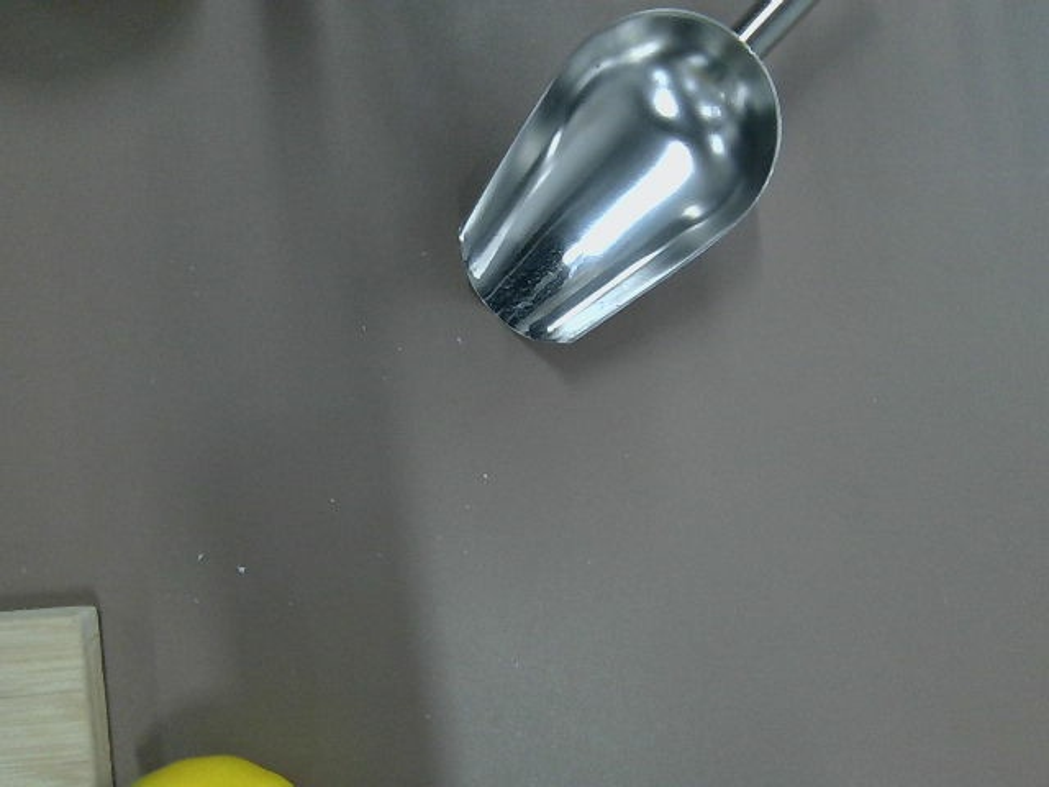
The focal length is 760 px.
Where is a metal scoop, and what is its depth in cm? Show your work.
Position in the image: (646, 151)
Opposite edges: (551, 86), (739, 218)
Span in pixels = sqrt((739 - 551)**2 + (218 - 86)**2) = 230 px
Physical span ~ 9.6 cm
Distance from the camera = focal length * physical span / span in pixels = 760 * 9.6 / 230 = 31.7 cm
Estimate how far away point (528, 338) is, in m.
0.348
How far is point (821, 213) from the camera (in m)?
0.349
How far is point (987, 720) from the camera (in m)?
0.346
